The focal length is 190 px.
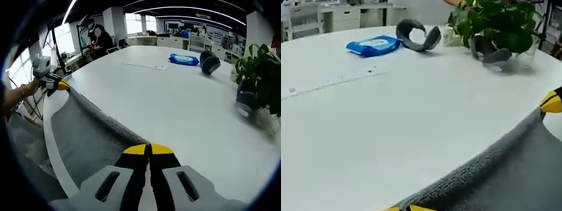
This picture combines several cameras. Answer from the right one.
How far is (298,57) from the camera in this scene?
0.523m

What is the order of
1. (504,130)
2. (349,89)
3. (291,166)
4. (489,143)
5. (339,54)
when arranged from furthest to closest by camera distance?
(339,54)
(349,89)
(504,130)
(489,143)
(291,166)

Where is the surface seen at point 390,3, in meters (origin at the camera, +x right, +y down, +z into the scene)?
(-0.596, -2.088, 3.328)

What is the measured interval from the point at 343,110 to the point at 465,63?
1.460ft

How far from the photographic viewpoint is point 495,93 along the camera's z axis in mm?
453

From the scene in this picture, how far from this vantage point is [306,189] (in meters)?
0.173

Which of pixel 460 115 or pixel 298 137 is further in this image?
pixel 460 115

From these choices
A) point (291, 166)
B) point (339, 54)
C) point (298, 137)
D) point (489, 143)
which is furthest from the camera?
point (339, 54)

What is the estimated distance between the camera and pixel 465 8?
0.711 m

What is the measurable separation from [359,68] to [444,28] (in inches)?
18.01

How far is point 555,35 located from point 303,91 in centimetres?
772.4

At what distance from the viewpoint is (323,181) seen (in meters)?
0.189

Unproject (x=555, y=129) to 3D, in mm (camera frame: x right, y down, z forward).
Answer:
(324, 49, 360)

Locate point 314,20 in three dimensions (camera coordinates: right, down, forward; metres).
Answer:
(-1.407, -1.186, 2.025)

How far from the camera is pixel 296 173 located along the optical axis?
0.614 feet

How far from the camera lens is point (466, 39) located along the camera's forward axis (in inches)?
27.26

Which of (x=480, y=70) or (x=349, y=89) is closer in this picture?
(x=349, y=89)

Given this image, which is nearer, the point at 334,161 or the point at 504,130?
the point at 334,161

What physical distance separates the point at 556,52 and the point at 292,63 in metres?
7.660

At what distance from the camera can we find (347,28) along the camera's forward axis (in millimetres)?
2354

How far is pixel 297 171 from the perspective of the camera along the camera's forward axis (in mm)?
191

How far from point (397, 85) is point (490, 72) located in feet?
1.106

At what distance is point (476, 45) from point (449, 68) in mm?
221
